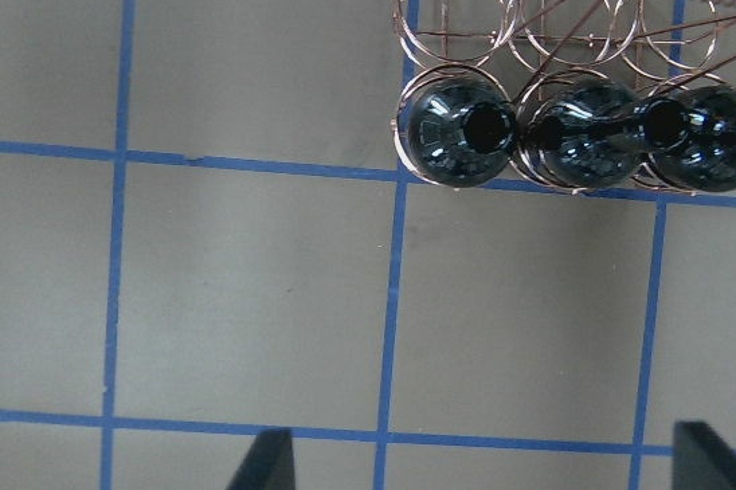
the wine bottle near <735, 138> relative to gripper = Right: 167 mm, then up: 81 mm, then forward: 216 mm.
